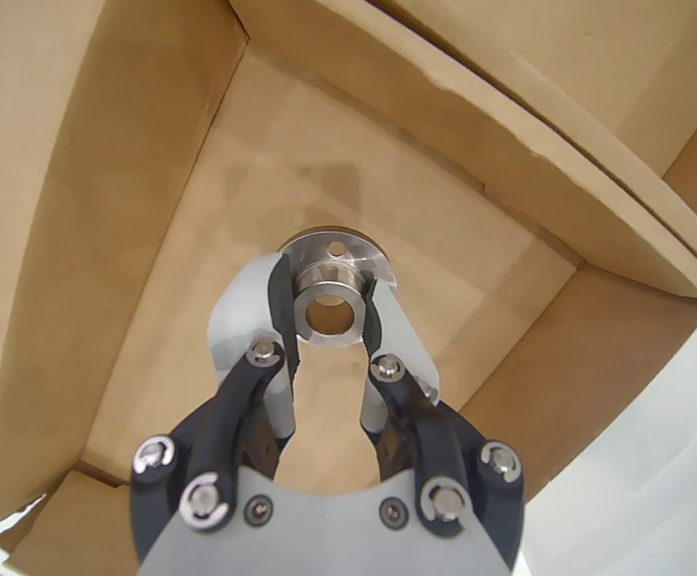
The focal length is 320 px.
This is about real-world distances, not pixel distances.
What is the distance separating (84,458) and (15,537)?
5.7 cm

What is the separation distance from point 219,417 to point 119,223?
0.11 m

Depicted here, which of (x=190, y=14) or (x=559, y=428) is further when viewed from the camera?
(x=559, y=428)

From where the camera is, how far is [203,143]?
149 mm

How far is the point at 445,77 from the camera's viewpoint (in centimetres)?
9.0

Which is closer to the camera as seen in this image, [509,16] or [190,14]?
[190,14]

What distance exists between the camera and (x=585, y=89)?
0.15m

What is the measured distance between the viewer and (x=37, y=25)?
8.5 cm

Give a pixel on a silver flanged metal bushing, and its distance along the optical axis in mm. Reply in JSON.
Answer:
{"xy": [338, 250], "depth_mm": 126}

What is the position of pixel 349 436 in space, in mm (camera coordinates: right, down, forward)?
(1, 96, 206)

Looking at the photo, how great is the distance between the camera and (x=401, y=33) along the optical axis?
86mm

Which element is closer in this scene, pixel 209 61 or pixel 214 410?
pixel 214 410

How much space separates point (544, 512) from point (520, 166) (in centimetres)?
26.0

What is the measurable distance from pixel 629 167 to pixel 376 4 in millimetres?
90

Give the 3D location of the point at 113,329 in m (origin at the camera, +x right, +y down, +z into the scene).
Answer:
(-0.131, 0.023, 0.165)

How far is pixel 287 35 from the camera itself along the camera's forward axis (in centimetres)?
11.2

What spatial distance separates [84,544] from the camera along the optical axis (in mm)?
177

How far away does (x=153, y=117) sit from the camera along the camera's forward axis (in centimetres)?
11.7
